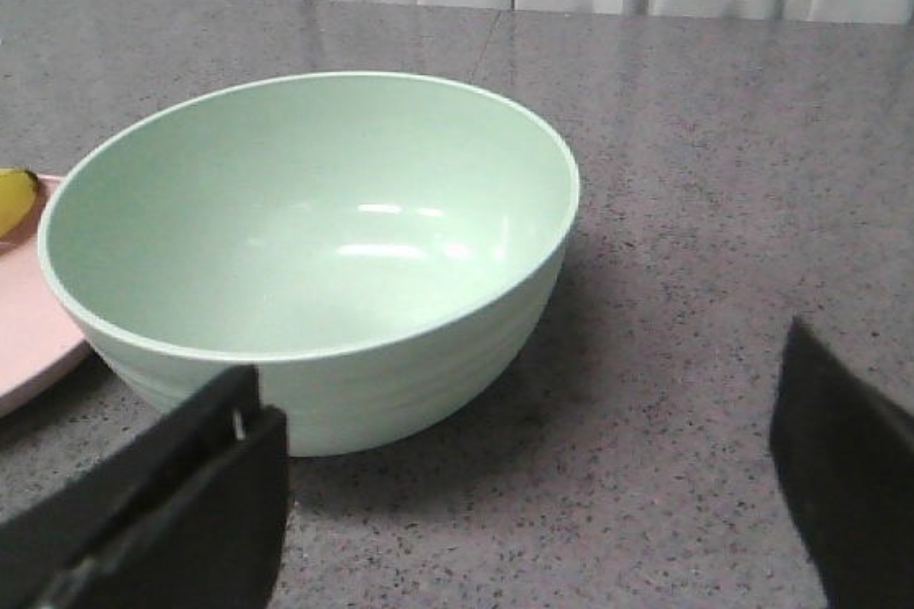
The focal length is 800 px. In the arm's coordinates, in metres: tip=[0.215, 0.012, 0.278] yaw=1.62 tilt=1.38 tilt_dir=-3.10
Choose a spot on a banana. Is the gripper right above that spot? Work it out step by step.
Banana: at (23, 182)
Spot straight below the gripper: below the picture
Offset right in the picture ≈ -0.267 m
Offset up in the picture ≈ 0.296 m
Picture right, in the arm's axes = (cos(yaw), sin(yaw)) = (cos(1.62), sin(1.62)) = (-0.049, 0.999)
Picture up, in the arm's axes = (-sin(yaw), cos(yaw)) = (-0.999, -0.049)
Move = offset right * picture right + offset up * picture up = -0.267 * (-0.049, 0.999) + 0.296 * (-0.999, -0.049) = (-0.283, -0.281) m
Target = tip + move = (0.215, 0.012) + (-0.283, -0.281) = (-0.068, -0.269) m
Distance to move = sqrt((-0.283)^2 + (-0.281)^2) = 0.399 m
Lined up (within 0.02 m)? 0.399 >= 0.02, so no
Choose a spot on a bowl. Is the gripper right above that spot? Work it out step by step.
Bowl: at (351, 233)
Spot straight below the gripper: below the picture
Offset right in the picture ≈ -0.085 m
Offset up in the picture ≈ 0.257 m
Picture right, in the arm's axes = (cos(yaw), sin(yaw)) = (cos(1.62), sin(1.62)) = (-0.049, 0.999)
Picture up, in the arm's axes = (-sin(yaw), cos(yaw)) = (-0.999, -0.049)
Move = offset right * picture right + offset up * picture up = -0.085 * (-0.049, 0.999) + 0.257 * (-0.999, -0.049) = (-0.253, -0.098) m
Target = tip + move = (0.215, 0.012) + (-0.253, -0.098) = (-0.038, -0.086) m
Distance to move = sqrt((-0.253)^2 + (-0.098)^2) = 0.271 m
Lined up (within 0.02 m)? 0.271 >= 0.02, so no
